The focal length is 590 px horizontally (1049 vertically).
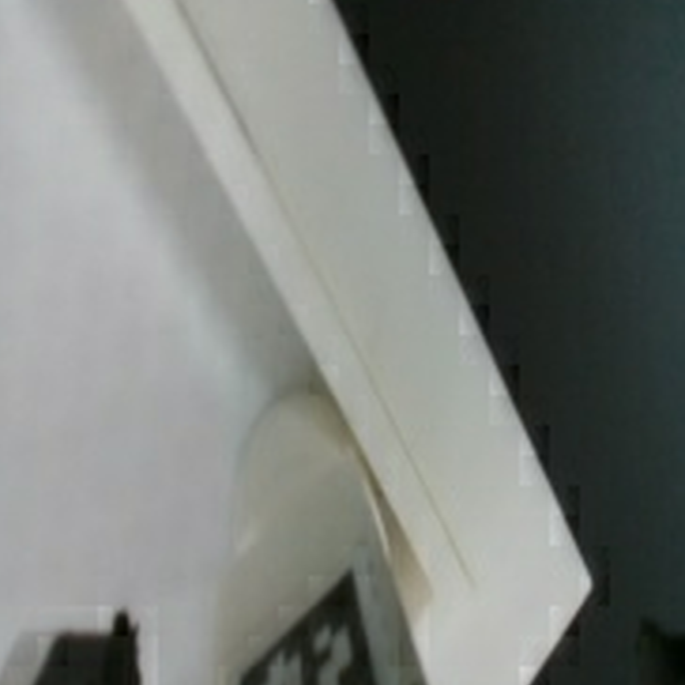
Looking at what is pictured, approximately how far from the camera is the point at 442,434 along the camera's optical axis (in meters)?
0.125

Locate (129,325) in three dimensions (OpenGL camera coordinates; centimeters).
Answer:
(-4.8, 0.2, -13.6)

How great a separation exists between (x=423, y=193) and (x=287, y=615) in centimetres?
7.3

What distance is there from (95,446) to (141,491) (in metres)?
0.012

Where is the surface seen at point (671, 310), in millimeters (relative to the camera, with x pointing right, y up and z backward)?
(89, 5, -161)

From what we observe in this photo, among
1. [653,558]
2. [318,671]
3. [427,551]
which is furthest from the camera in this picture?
[653,558]

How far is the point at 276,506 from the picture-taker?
0.385ft

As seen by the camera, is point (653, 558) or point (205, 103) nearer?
point (205, 103)

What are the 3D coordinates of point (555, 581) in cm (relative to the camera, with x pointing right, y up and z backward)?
(4.8, -3.0, -13.4)

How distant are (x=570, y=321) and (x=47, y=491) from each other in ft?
0.433

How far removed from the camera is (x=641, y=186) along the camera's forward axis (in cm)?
15.4

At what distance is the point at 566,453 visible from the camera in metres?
0.163

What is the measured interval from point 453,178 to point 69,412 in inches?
3.76

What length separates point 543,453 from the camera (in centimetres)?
16.2

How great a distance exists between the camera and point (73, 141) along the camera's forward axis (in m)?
0.128

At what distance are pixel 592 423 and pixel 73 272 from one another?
5.24 inches

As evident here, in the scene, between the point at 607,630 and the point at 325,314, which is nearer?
the point at 325,314

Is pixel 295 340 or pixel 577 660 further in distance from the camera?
pixel 577 660

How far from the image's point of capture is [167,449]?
0.465ft

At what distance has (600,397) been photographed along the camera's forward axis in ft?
0.531

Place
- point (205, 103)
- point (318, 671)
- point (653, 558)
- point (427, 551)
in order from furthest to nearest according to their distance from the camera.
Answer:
point (653, 558), point (427, 551), point (205, 103), point (318, 671)

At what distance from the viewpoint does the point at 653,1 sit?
0.485ft

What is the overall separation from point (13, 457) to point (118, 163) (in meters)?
0.045
